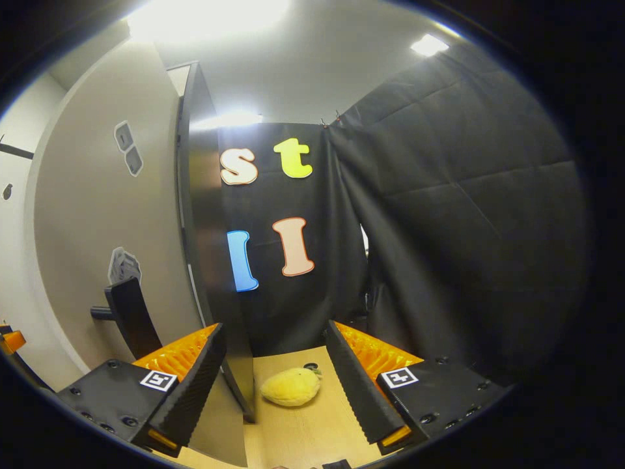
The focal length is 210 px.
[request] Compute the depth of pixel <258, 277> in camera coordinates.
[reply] 929 mm
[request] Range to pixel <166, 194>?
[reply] 222 mm
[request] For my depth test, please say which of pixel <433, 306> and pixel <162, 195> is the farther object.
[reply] pixel <433, 306>
